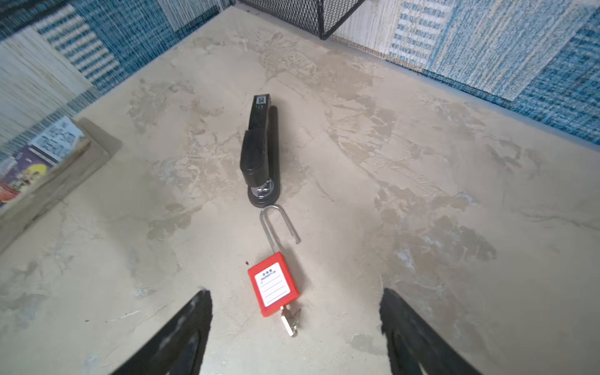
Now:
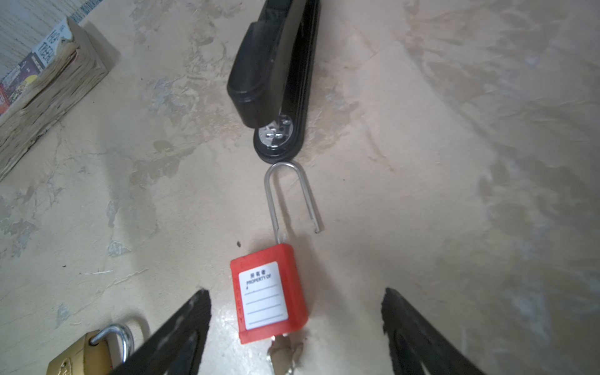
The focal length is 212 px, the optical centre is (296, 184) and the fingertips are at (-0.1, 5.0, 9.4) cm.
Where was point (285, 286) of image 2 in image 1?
[285, 274]
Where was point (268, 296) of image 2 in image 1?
[276, 283]
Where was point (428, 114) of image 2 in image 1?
[346, 169]
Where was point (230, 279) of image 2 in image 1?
[244, 286]
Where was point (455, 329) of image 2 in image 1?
[376, 276]
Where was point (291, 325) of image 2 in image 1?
[293, 295]
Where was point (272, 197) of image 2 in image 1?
[266, 227]
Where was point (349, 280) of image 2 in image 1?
[320, 266]
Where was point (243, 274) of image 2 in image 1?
[258, 275]
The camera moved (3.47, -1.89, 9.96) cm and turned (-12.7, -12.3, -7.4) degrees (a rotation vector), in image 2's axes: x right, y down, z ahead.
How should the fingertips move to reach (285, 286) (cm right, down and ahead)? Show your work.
Same point in image 1: (285, 274)
Lens distortion: small
Without the rotation = (285, 274) rotated by (12.7, 12.3, 7.4) degrees = (322, 224)
Shift in y = 224 - 286 = -62 px
Pixels from centre = 224 - 184 = 40 px
Depth = (focal length * move down - pixels from centre * move ahead) / shift = (212 * (-1.89) - 40 * 9.96) / (-62) = (-400.68 - 398.4) / (-62) = -799.08 / (-62) = 12.9 cm
Right of the camera ≈ -0.7 cm
Down from the camera ≈ 5.8 cm
From the fingertips = (right, down, depth) - fingertips = (-0.7, 5.8, 12.9) - (-0.1, 5.0, 9.4) = (-0.6, 0.8, 3.5) cm
Between the fingers? no
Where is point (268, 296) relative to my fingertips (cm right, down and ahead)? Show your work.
Same point in image 1: (276, 283)
Lens distortion: small
Without the rotation = (276, 283) rotated by (12.7, 12.3, 7.4) degrees = (313, 230)
Shift in y = 230 - 296 = -66 px
Pixels from centre = 230 - 184 = 46 px
Depth = (focal length * move down - pixels from centre * move ahead) / shift = (212 * (-1.89) - 46 * 9.96) / (-66) = (-400.68 - 458.16) / (-66) = -858.84 / (-66) = 13.0 cm
Right of the camera ≈ -1.7 cm
Down from the camera ≈ 6.4 cm
From the fingertips = (right, down, depth) - fingertips = (-1.7, 6.4, 13.0) - (-0.1, 5.0, 9.4) = (-1.6, 1.4, 3.6) cm
Between the fingers? no
